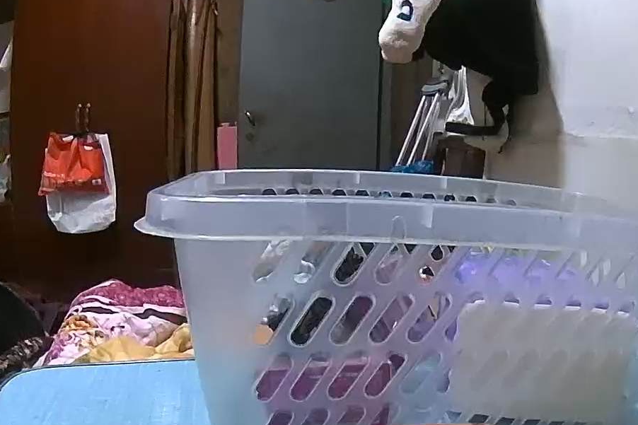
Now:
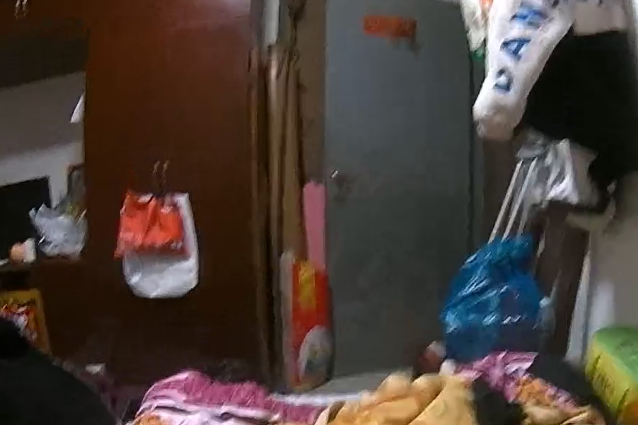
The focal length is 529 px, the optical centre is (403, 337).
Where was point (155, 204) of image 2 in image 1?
[77, 144]
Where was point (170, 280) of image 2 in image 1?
[90, 216]
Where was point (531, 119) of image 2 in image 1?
[430, 46]
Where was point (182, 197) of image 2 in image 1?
[103, 137]
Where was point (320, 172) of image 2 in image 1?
[234, 114]
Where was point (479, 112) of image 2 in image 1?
[382, 39]
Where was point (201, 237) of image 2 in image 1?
[119, 176]
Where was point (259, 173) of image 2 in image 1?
[176, 113]
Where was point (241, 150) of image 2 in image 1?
[160, 91]
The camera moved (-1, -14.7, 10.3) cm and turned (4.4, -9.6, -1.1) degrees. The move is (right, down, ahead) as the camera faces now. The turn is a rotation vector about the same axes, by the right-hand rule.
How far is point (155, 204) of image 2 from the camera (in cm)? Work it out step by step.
Match in image 1: (77, 144)
Lens distortion: too large to triangulate
Depth ≈ 205.0 cm
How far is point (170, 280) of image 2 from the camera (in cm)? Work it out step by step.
Match in image 1: (90, 216)
Lens distortion: too large to triangulate
Depth ≈ 213.8 cm
